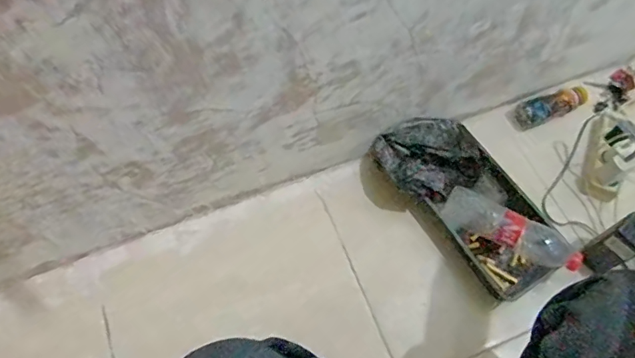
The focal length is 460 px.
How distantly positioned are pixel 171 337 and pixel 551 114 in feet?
2.712

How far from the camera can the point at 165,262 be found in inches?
32.32

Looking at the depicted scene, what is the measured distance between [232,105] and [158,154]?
12.7 centimetres

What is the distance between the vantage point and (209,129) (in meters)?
0.665

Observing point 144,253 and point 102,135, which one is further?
point 144,253

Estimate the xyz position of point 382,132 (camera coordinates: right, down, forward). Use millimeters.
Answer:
(121, -85, 843)

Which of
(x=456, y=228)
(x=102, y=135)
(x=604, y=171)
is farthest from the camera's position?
(x=604, y=171)

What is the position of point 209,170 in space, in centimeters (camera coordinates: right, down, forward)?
(-16.9, -1.3, 74.7)

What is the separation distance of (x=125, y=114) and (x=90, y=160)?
9.9 centimetres

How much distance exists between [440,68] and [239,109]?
33.3 centimetres

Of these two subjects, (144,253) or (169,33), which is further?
(144,253)

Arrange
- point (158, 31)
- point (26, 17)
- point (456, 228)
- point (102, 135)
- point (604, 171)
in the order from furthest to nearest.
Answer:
1. point (604, 171)
2. point (456, 228)
3. point (102, 135)
4. point (158, 31)
5. point (26, 17)

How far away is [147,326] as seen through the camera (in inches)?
30.35

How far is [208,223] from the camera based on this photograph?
2.832 ft

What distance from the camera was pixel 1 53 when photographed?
459 mm

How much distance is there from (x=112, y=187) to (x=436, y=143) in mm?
524

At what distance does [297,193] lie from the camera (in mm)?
875

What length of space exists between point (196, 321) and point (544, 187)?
2.245 feet

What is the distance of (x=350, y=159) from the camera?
88.3cm

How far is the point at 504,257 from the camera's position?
2.510 ft

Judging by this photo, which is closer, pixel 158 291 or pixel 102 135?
pixel 102 135

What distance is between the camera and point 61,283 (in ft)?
2.627

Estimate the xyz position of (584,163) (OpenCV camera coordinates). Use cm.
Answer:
(52.5, -3.0, 86.8)
